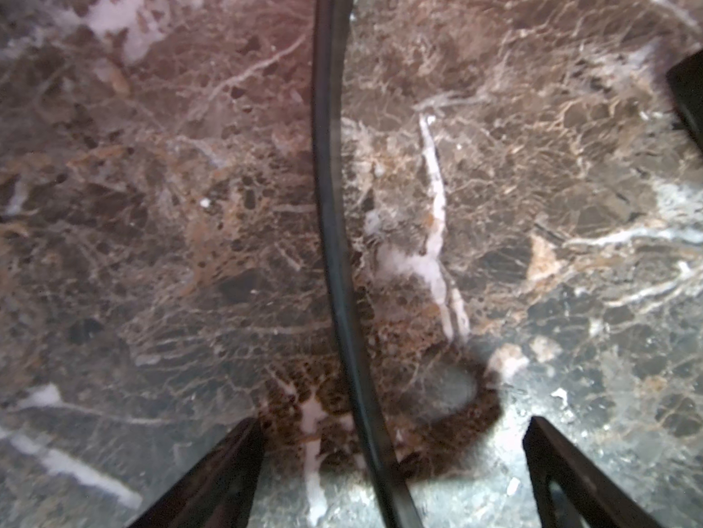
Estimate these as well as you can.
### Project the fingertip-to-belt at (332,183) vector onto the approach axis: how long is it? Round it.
3cm

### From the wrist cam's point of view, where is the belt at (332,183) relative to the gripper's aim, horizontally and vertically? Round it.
left 2cm and up 7cm

